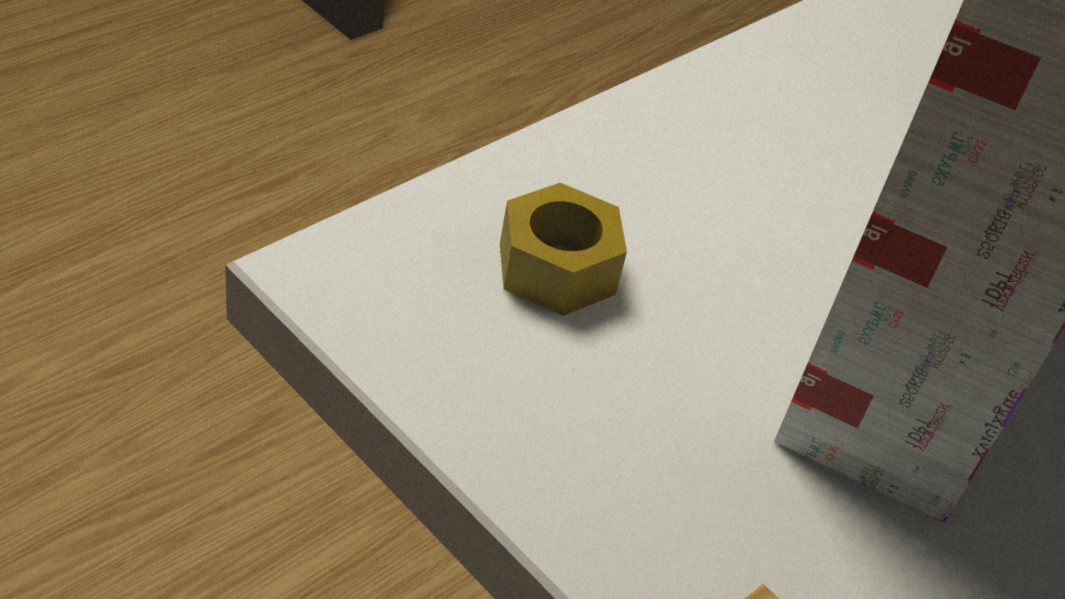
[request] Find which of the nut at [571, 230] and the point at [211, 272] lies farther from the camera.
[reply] the point at [211, 272]
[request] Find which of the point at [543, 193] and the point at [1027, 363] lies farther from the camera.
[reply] the point at [543, 193]
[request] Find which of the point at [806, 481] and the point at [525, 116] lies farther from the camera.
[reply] the point at [525, 116]
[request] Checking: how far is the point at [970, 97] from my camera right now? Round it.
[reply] 32 centimeters
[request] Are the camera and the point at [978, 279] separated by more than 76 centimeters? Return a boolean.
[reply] false
